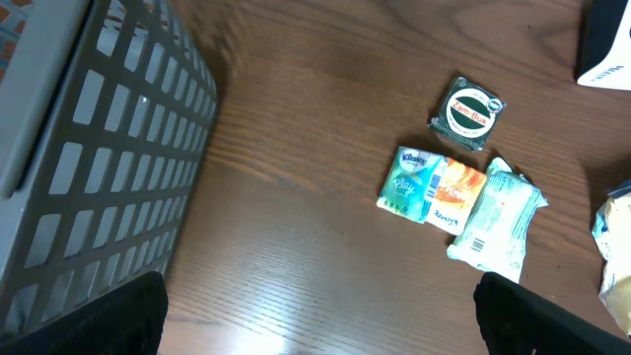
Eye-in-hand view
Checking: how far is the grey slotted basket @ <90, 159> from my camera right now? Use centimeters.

The depth is 17.1 cm.

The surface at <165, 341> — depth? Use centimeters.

Maybe 38.0 cm.

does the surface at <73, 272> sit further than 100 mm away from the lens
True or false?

true

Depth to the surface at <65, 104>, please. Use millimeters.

The surface at <65, 104> sits about 141 mm away.

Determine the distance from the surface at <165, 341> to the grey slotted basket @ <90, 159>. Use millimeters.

I get 299 mm.

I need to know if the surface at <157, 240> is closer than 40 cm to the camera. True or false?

true

